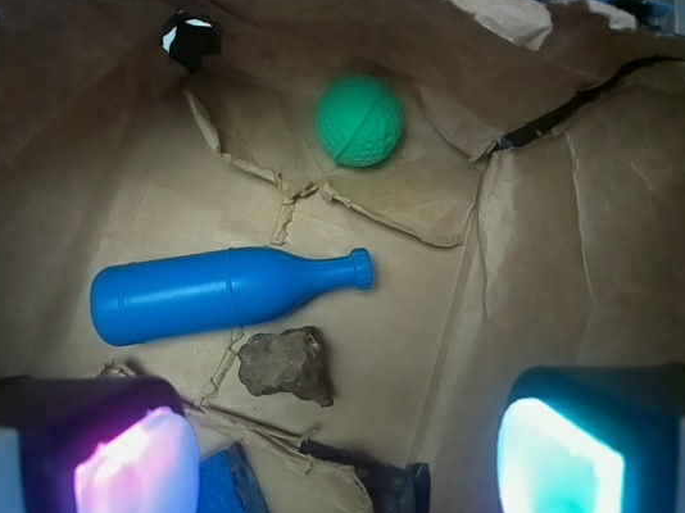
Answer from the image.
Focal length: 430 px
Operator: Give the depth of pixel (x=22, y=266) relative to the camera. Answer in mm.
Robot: 165 mm
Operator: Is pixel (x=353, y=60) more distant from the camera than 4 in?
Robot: Yes
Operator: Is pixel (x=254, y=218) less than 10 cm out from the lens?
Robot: No
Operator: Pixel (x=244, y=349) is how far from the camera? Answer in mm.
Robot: 163 mm
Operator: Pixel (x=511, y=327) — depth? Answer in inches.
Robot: 7 in
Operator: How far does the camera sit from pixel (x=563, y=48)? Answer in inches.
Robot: 4 in
